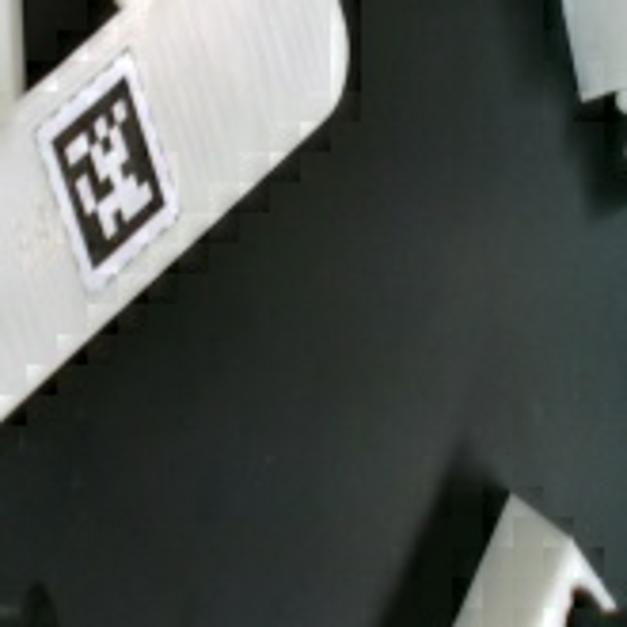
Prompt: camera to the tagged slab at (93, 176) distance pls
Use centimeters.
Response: roughly 14.3 centimeters

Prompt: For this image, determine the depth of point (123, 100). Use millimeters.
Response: roughly 144 millimeters

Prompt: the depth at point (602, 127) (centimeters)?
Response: roughly 19.5 centimeters

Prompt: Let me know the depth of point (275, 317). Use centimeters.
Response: roughly 17.5 centimeters

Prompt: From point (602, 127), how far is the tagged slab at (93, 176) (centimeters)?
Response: roughly 15.3 centimeters

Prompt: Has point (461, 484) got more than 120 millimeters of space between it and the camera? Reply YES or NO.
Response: YES

